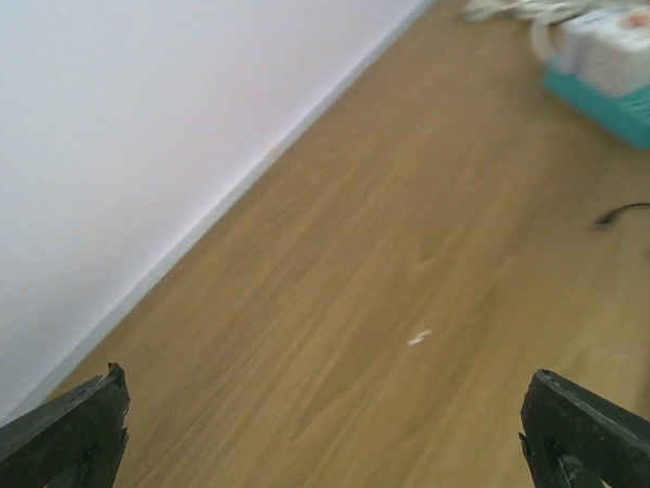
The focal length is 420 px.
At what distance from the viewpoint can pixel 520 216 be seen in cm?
41.0

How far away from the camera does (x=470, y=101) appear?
0.532m

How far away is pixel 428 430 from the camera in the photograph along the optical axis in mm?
307

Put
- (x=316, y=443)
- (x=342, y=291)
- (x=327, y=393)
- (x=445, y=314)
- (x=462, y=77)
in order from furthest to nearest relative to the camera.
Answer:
(x=462, y=77) → (x=342, y=291) → (x=445, y=314) → (x=327, y=393) → (x=316, y=443)

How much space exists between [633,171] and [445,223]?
195mm

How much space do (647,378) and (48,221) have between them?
0.484 metres

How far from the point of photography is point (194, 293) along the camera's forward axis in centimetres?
42.2

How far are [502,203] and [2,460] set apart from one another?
0.435 metres

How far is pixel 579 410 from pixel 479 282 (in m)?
0.314

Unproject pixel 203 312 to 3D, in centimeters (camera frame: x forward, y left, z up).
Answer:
(40.5, 11.8, -6.7)

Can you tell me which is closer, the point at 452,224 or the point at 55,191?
the point at 55,191

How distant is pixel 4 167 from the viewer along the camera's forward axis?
30.9 centimetres

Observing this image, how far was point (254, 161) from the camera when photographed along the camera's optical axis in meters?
0.541

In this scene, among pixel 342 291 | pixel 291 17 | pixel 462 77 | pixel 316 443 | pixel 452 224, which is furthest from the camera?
pixel 462 77

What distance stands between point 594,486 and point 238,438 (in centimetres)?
29.4

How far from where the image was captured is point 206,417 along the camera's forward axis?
340 millimetres

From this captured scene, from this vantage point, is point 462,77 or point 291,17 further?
point 462,77

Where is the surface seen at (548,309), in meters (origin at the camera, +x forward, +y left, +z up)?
(0.348, -0.185, -0.054)

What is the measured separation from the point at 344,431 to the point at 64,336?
28.9 centimetres

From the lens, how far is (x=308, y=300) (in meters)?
0.393

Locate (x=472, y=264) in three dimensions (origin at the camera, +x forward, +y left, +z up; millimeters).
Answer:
(387, -135, -19)

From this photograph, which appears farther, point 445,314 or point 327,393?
point 445,314

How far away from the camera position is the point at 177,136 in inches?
16.86
